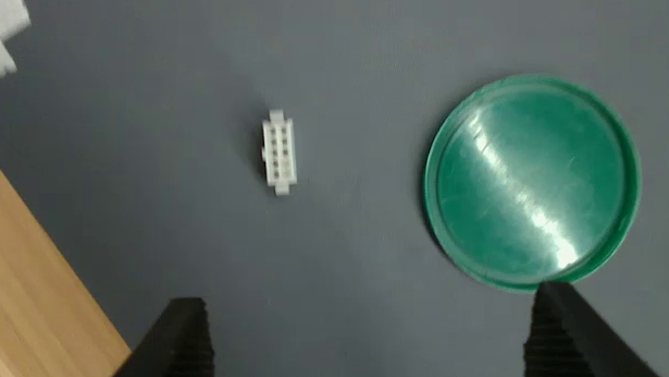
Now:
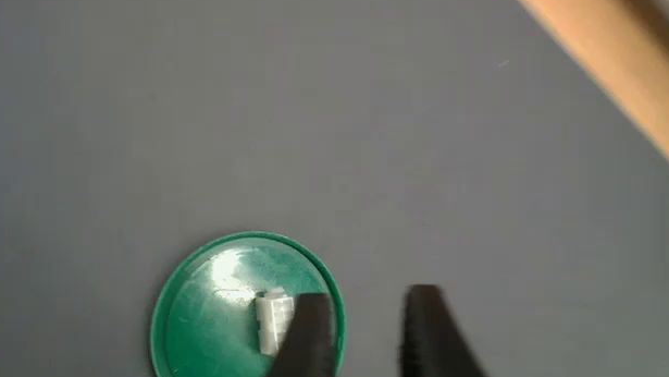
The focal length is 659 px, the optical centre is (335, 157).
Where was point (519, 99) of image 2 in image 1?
out of view
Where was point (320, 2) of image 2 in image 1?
out of view
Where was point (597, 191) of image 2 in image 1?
out of view
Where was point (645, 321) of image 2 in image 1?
out of view
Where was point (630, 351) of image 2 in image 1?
out of view
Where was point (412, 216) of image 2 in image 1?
out of view
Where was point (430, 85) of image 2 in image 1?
out of view
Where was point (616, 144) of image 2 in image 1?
out of view
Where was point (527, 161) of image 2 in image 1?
out of view
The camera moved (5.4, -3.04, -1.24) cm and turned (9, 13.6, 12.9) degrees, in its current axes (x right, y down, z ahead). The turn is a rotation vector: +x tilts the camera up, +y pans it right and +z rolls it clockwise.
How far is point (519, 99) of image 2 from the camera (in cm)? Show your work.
Same point in image 1: out of view, so can't triangulate
Depth by eye ≈ 34.4 cm
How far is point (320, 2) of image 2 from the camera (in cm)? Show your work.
Same point in image 1: out of view, so can't triangulate
Depth by eye ≈ 32.2 cm
